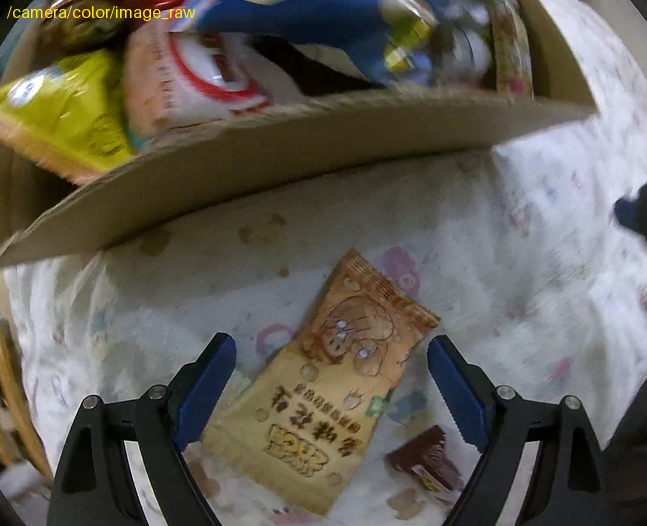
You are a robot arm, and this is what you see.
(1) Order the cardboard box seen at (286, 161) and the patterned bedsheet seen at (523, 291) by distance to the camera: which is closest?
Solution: cardboard box
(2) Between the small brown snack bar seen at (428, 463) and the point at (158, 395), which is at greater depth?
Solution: small brown snack bar seen at (428, 463)
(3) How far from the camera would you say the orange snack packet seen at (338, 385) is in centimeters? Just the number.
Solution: 10
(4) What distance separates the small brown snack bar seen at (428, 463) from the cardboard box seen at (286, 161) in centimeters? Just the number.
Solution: 16
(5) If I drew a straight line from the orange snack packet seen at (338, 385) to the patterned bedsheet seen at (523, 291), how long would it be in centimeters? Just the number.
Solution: 12
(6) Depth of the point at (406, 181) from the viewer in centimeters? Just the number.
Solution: 13
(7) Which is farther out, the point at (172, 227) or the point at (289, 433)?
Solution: point at (172, 227)
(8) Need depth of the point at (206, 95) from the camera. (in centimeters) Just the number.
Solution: 8
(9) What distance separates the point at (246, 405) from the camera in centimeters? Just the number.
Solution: 10
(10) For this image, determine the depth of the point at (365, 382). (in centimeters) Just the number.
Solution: 10
